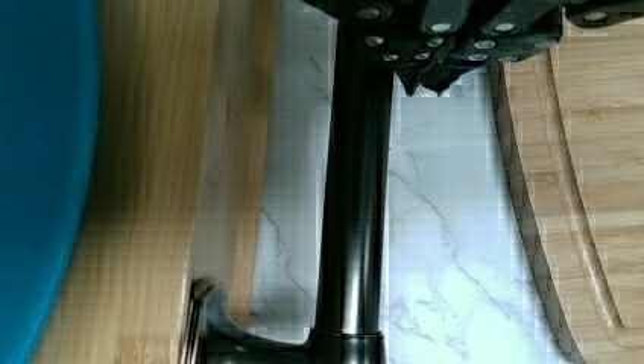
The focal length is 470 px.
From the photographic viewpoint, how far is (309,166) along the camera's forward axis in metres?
0.23

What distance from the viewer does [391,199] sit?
0.765 ft

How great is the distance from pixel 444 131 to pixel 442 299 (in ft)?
0.27

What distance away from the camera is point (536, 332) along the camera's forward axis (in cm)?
22.5

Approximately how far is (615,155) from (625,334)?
0.275 feet

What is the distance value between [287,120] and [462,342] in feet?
0.45

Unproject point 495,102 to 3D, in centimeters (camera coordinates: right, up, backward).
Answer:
(8.5, 3.8, -23.9)

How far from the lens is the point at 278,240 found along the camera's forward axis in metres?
0.23

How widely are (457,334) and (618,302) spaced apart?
7.5cm

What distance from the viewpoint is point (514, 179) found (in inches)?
9.11

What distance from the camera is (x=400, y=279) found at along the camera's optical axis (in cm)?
22.8

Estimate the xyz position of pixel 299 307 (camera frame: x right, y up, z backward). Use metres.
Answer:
(-0.014, -0.063, -0.226)

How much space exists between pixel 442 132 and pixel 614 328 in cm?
12.0

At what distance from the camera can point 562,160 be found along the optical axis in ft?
0.74

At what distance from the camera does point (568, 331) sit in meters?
0.22

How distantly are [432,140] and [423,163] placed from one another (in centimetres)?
1.3

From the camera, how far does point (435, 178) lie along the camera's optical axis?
0.23m

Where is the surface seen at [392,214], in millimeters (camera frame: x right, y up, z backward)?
(31, -19, -232)
